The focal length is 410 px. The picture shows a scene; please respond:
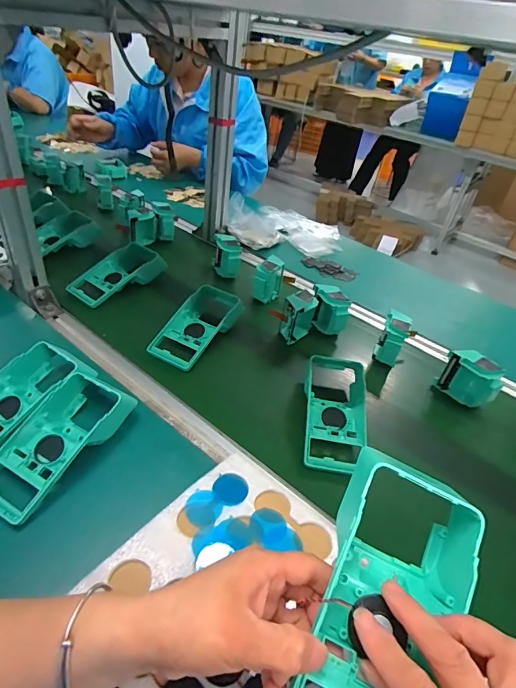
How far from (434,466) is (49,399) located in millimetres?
576

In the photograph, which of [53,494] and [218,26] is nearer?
[53,494]

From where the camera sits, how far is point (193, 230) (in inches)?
42.50

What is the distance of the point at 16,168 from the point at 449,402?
2.486 feet

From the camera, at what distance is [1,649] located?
0.784ft

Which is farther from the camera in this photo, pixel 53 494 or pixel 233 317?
pixel 233 317

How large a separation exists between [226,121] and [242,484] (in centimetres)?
75.2

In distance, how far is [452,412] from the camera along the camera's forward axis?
669mm

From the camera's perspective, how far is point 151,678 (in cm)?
27.6

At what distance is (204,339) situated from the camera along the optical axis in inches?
26.63

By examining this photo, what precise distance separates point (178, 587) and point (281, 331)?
0.55 meters

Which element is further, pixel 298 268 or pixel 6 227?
pixel 298 268

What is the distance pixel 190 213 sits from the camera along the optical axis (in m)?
1.27

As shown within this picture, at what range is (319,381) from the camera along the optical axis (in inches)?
26.37

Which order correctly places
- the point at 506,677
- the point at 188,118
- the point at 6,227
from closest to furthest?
1. the point at 506,677
2. the point at 6,227
3. the point at 188,118

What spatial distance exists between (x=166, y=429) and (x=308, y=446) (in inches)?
7.49

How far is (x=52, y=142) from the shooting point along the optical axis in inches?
62.29

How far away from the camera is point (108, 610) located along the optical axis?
23.2 centimetres

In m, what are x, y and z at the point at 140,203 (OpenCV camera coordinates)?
(-0.304, -0.359, 1.041)

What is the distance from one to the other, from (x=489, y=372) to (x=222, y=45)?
739 mm

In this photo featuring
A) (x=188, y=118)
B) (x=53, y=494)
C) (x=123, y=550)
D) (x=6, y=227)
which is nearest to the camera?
(x=123, y=550)

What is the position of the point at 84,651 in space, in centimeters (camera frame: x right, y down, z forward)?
(-9.8, 17.3, 22.0)

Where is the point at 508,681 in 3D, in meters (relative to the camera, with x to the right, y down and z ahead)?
(0.126, 0.170, 0.205)
